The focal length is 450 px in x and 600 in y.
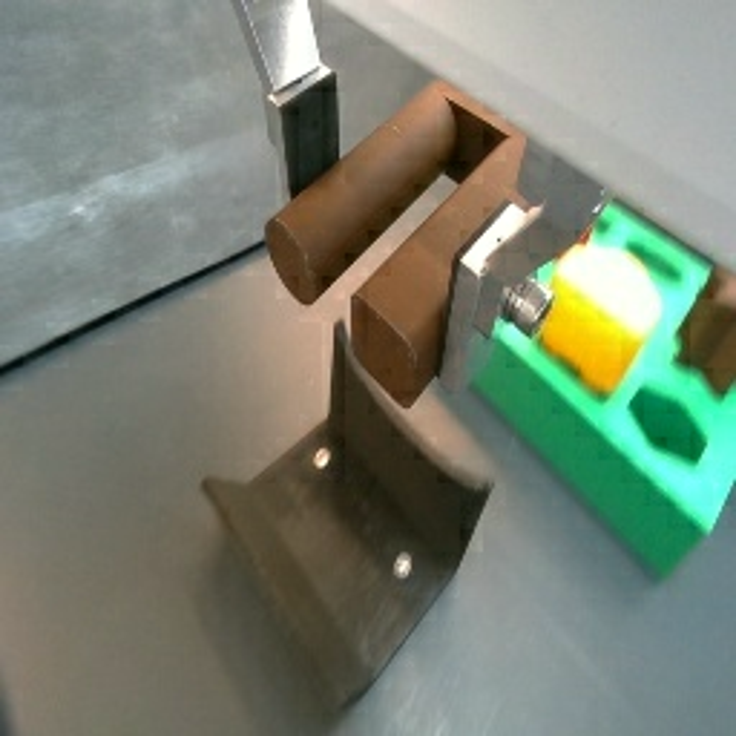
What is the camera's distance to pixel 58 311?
344 millimetres

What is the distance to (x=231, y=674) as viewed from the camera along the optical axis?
0.239 m

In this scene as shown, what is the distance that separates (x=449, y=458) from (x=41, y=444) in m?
0.284

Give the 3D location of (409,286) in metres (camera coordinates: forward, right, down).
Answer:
(0.129, 0.014, -0.018)

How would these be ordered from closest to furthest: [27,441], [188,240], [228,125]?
[27,441] < [188,240] < [228,125]

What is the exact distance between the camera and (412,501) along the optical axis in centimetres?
28.3

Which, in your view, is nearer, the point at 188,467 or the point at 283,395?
the point at 188,467

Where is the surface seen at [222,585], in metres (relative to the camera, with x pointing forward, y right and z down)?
(0.264, -0.081, 0.096)

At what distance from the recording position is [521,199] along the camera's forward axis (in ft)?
0.461

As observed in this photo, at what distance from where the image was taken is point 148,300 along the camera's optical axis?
0.385m

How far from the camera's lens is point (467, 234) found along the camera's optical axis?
0.136 metres

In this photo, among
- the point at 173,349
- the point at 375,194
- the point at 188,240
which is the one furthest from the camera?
the point at 188,240

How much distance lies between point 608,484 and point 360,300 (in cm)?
25.4

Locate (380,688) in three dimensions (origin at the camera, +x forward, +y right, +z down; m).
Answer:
(0.244, 0.012, 0.131)

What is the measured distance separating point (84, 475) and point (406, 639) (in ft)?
0.721

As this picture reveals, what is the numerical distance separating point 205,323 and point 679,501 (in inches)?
13.93

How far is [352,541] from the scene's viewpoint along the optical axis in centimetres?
28.0

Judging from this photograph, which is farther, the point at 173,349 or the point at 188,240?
the point at 188,240

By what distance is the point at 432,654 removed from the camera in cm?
25.6

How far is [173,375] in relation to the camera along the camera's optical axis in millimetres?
345

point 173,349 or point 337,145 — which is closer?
point 337,145

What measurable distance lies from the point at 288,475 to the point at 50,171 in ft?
0.858

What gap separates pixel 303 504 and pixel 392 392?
17.0 centimetres
